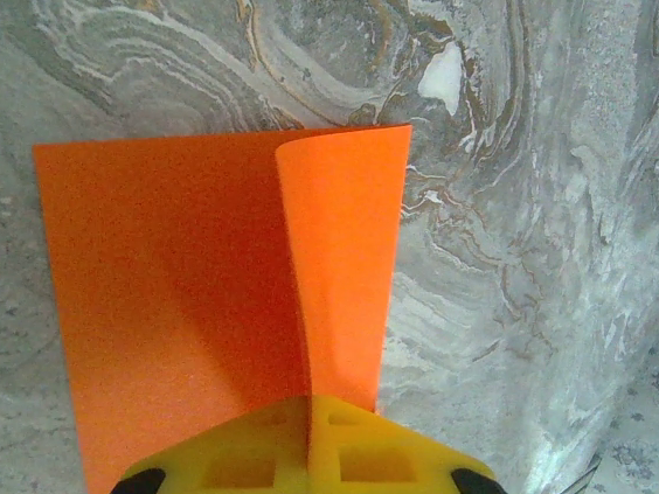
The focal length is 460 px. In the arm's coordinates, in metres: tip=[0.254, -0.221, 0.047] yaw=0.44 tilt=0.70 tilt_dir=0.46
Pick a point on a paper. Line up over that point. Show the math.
Paper: at (175, 297)
Where the gripper would land: (225, 350)
Error right in the image ~ -0.010 m
Error up in the image ~ 0.018 m
Image right, in the arm's axes = (cos(yaw), sin(yaw)) = (cos(0.44), sin(0.44)) = (0.905, 0.426)
Image up, in the arm's axes = (-sin(yaw), cos(yaw)) = (-0.426, 0.905)
Move = error right * image right + error up * image up = -0.010 * (0.905, 0.426) + 0.018 * (-0.426, 0.905) = (-0.017, 0.012) m
Target = tip + move = (0.254, -0.221) + (-0.017, 0.012) = (0.237, -0.209) m
Distance to move = sqrt((-0.017)**2 + 0.012**2) = 0.021 m
Lined up before moving (within 0.02 m)? 0.021 >= 0.02, so no
